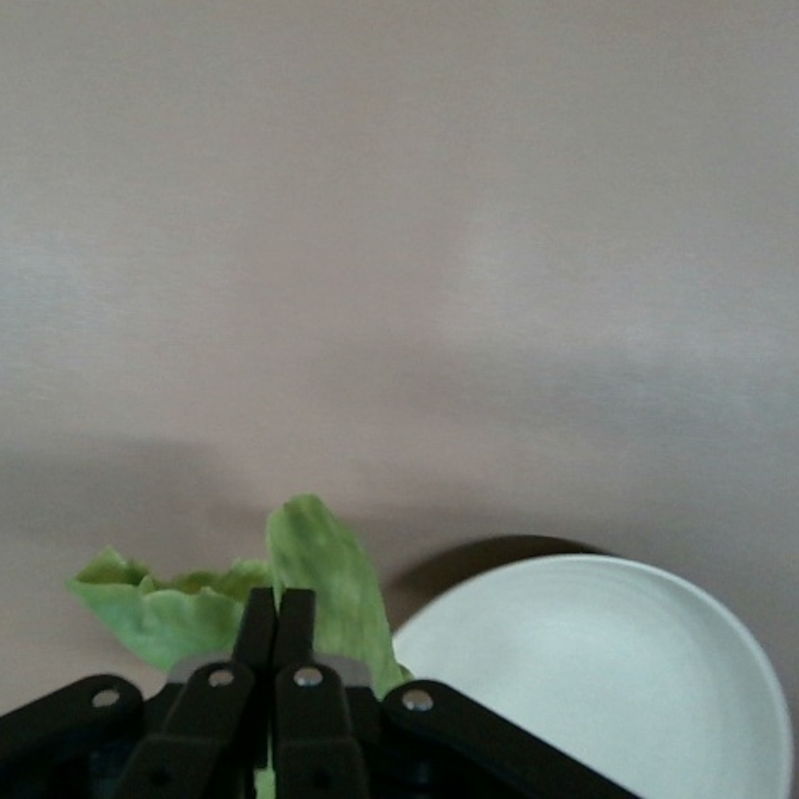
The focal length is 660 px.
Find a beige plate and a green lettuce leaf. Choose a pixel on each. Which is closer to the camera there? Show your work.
Beige plate: at (607, 680), depth ≈ 29.7 cm
Green lettuce leaf: at (324, 569), depth ≈ 17.1 cm
Depths: 17.1 < 29.7
Answer: green lettuce leaf
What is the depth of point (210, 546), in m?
0.30
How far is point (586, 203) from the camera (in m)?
0.28
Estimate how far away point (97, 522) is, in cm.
29.3
